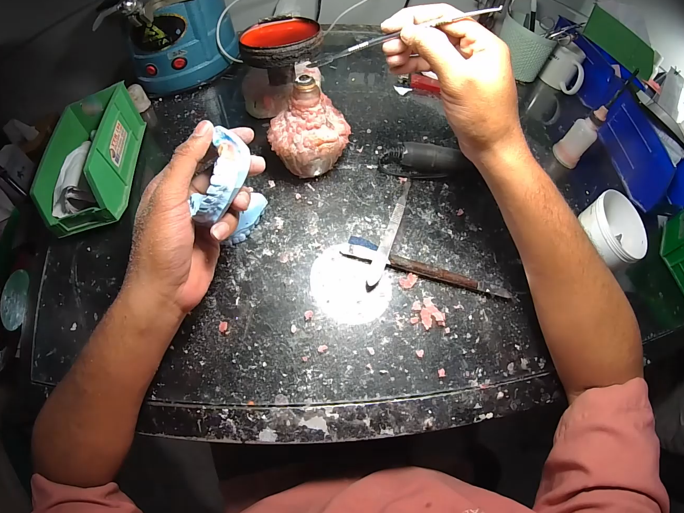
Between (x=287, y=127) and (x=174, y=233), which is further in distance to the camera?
(x=287, y=127)

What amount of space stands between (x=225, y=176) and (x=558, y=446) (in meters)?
0.345

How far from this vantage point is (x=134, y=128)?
33.3 centimetres

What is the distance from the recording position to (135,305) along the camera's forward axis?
0.184 m

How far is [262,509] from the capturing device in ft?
0.821

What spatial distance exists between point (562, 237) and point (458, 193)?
15.4 centimetres

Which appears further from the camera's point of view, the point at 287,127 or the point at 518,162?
the point at 287,127

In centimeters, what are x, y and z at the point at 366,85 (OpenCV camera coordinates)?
(3.5, -23.6, 40.1)

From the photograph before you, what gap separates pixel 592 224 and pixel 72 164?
61.2cm

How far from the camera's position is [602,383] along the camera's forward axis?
0.631 ft

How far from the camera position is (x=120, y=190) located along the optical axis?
303 mm

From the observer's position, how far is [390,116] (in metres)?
0.378

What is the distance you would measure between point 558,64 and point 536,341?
498 millimetres

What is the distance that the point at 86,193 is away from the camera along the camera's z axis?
263 mm

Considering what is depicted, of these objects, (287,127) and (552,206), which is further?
(287,127)

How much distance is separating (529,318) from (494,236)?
95mm

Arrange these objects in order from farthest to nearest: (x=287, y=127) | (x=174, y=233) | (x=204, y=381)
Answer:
(x=287, y=127) > (x=204, y=381) > (x=174, y=233)

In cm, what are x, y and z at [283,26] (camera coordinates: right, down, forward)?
(-5.4, -22.5, 25.3)

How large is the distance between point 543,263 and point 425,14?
20.6 cm

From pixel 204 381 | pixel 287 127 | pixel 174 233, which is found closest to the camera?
pixel 174 233

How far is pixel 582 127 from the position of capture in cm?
31.5

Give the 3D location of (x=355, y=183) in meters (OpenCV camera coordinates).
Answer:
(0.015, -0.076, 0.334)

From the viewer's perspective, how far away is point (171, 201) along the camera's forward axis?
0.190m
